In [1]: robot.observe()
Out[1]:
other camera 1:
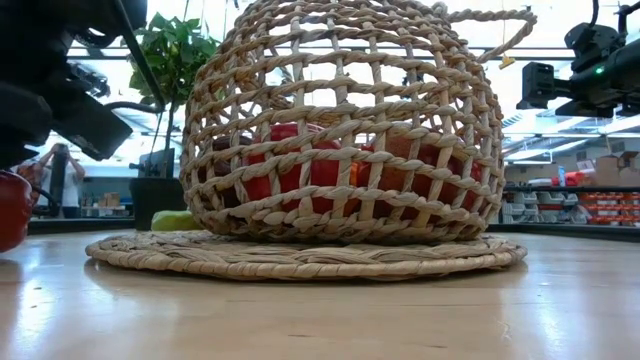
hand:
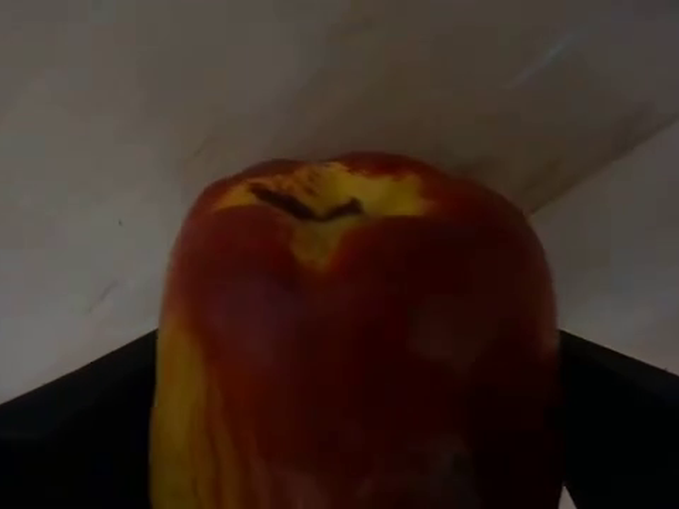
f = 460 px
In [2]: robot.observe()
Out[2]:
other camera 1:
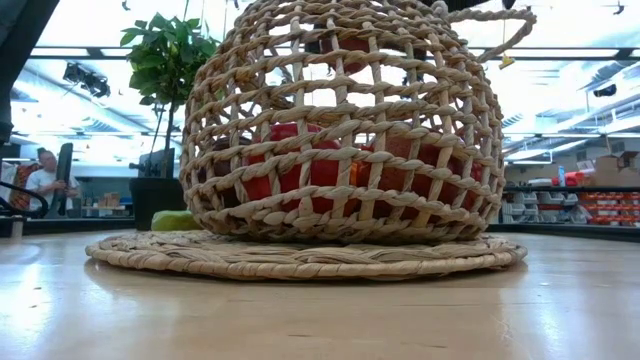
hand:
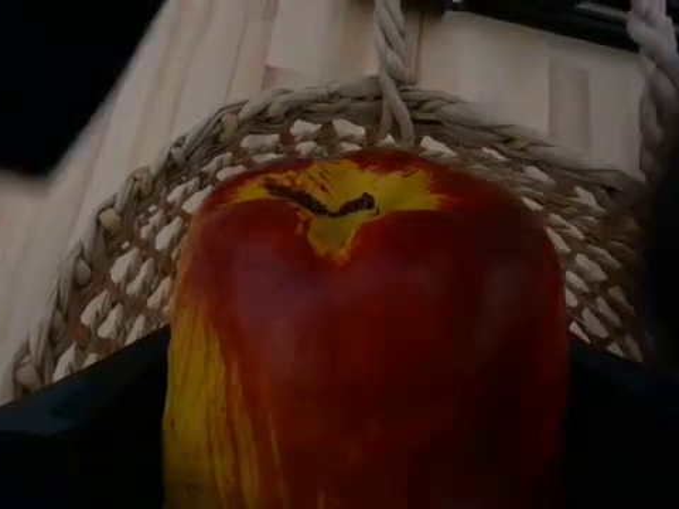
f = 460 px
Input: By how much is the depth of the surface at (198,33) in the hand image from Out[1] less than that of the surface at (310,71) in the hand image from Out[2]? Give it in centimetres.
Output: 34.5 cm.
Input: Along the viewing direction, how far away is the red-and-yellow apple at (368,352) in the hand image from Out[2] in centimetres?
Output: About 6.2 cm.
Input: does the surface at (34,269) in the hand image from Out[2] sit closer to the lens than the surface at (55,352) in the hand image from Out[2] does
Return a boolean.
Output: False
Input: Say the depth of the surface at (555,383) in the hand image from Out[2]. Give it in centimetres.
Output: About 7.4 cm.
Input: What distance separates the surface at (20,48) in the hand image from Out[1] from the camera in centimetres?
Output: About 8.5 cm.
